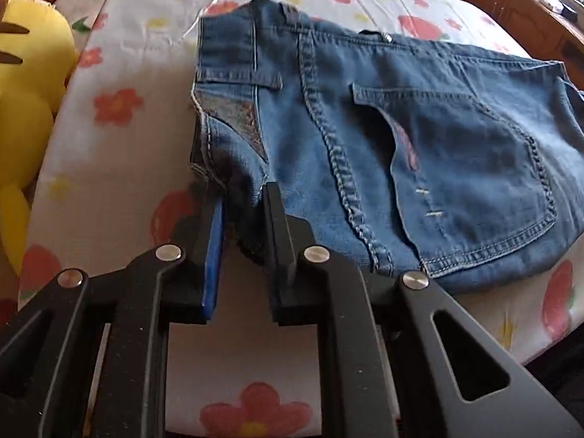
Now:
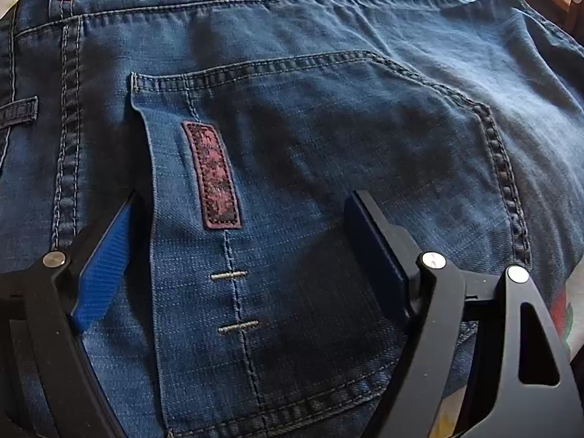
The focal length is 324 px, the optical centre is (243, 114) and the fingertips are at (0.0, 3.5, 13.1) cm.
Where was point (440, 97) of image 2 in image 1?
[508, 129]
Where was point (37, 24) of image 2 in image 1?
[277, 25]
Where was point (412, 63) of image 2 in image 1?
[491, 108]
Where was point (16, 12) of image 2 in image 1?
[255, 10]
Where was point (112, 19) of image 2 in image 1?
[330, 39]
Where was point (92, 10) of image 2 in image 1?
[316, 29]
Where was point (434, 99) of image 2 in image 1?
[505, 129]
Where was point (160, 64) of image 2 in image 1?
[363, 79]
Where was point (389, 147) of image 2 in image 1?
[484, 148]
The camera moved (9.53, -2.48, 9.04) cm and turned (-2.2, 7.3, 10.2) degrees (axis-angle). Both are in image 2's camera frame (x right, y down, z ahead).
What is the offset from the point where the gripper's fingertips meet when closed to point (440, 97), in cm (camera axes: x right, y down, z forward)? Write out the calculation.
In image 1: (508, 129)
Lens distortion: too large to triangulate
Depth ≈ 14.0 cm
Right of the camera ≈ 9.8 cm
Down from the camera ≈ -0.8 cm
From the fingertips = (right, down, depth) − fingertips = (9.8, -0.8, 14.0) − (0.0, 3.5, 13.1) = (9.8, -4.3, 0.9) cm
Between the fingers? no
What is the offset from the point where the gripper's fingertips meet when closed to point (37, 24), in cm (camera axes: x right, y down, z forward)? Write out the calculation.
In image 1: (277, 25)
Lens distortion: too large to triangulate
Depth ≈ 15.0 cm
Right of the camera ≈ -11.6 cm
Down from the camera ≈ -5.1 cm
From the fingertips = (right, down, depth) − fingertips = (-11.6, -5.1, 15.0) − (0.0, 3.5, 13.1) = (-11.6, -8.6, 1.9) cm
Between the fingers? no
